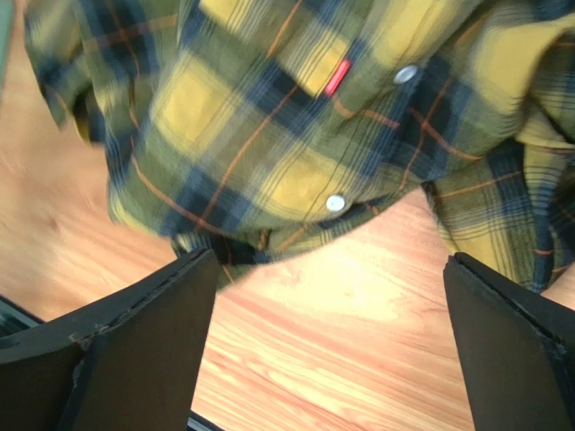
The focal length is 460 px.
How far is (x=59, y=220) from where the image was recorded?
0.53m

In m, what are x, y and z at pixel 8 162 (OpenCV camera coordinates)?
(-0.324, -0.062, 0.569)

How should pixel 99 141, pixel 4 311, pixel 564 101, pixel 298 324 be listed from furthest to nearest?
1. pixel 4 311
2. pixel 99 141
3. pixel 298 324
4. pixel 564 101

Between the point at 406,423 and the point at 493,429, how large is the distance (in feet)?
0.89

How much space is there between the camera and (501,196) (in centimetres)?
29.4

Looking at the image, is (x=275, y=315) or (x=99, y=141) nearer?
(x=275, y=315)

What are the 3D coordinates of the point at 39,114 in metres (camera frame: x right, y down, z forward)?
(-0.272, -0.112, 0.534)

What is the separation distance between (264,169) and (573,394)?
0.26m

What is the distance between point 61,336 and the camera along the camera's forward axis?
0.08 meters

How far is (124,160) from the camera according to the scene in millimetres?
375

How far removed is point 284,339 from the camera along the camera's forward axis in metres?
0.39

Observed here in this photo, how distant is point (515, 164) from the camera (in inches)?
11.13

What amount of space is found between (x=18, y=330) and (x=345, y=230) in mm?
453

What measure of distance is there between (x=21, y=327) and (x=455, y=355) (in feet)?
1.67

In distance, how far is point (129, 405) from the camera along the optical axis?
93 mm

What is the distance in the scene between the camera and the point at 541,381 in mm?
76

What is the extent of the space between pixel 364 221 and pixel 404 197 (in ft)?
0.12

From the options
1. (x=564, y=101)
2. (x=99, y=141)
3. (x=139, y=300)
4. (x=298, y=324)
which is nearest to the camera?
(x=139, y=300)

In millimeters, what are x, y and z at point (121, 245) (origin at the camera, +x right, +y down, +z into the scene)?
(-166, 31, 484)

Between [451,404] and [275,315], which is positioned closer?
[451,404]

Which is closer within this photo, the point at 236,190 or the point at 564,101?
the point at 564,101

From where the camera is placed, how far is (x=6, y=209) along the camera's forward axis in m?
0.58

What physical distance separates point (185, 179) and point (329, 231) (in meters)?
0.11
